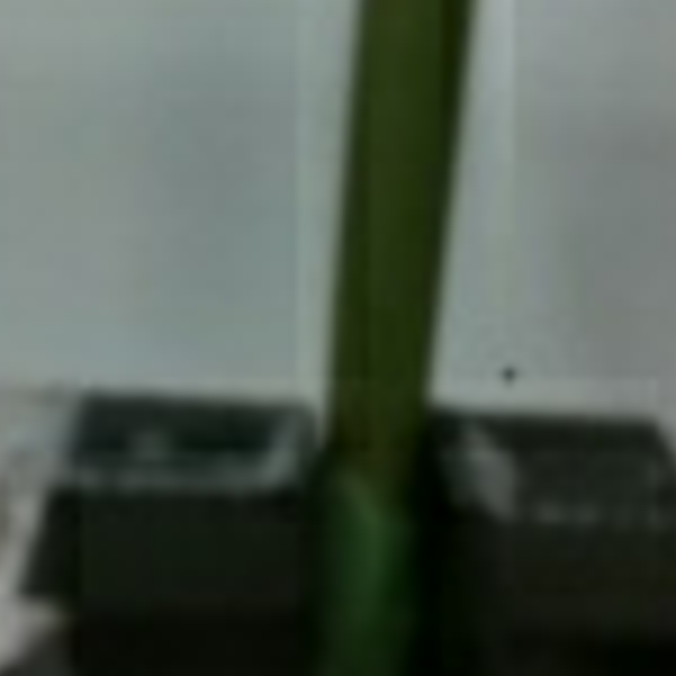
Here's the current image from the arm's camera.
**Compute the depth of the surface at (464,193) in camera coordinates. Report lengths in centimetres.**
about 30.0 centimetres

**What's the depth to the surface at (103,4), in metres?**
about 0.283 metres

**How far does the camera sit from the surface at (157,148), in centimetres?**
about 29.3 centimetres

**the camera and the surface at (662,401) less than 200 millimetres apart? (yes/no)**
no

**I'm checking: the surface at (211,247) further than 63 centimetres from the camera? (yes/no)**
no

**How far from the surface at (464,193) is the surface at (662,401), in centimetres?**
about 6.9 centimetres

